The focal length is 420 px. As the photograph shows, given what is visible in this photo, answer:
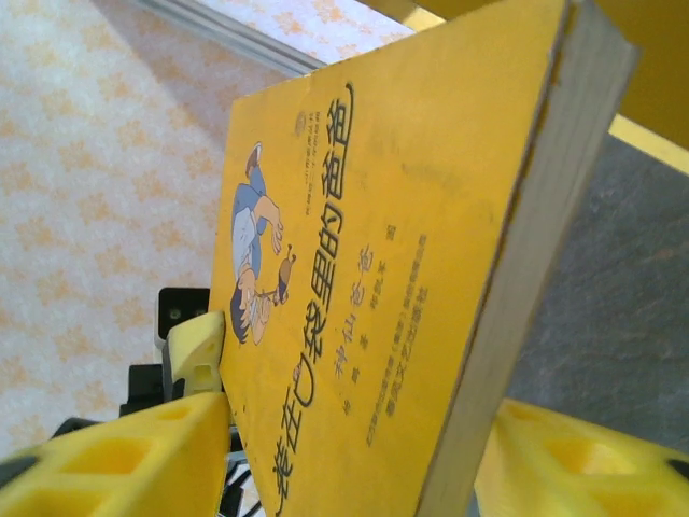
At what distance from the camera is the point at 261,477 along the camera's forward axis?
143mm

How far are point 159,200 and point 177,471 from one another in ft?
2.420

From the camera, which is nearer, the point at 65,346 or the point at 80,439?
the point at 80,439

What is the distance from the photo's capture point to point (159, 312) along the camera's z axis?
11.73 inches

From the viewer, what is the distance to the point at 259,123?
185 mm

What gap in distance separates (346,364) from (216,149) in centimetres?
74.4

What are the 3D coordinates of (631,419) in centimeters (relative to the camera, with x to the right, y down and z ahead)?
(25.6, 14.9, 37.7)

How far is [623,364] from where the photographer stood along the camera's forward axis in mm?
405

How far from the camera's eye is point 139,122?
73.9 cm

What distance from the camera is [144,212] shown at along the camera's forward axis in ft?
2.361

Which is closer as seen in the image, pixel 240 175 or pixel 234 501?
pixel 240 175

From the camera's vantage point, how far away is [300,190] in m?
0.131

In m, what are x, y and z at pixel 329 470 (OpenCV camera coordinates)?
(-0.004, 0.051, 0.099)

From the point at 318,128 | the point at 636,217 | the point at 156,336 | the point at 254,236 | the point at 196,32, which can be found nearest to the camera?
the point at 318,128

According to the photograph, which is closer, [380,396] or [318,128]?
[380,396]

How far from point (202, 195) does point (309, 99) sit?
0.667 meters

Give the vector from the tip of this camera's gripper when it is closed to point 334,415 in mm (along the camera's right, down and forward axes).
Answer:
(-4, 3, 6)

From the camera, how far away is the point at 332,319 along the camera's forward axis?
10.5cm

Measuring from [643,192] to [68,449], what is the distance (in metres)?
0.549

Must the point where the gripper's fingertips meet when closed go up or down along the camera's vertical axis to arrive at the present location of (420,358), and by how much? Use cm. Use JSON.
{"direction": "up", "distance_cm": 1.7}

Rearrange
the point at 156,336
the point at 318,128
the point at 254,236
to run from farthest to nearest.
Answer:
the point at 156,336
the point at 254,236
the point at 318,128

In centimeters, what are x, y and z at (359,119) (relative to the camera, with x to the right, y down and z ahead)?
(0.2, -3.2, 9.9)

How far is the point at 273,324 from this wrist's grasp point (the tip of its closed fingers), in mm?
58

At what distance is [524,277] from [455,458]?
3.2cm

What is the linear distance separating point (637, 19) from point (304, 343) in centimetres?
19.8

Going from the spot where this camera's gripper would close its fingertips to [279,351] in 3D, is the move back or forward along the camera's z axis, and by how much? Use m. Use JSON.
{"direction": "forward", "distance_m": 0.044}

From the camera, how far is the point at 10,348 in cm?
64.3
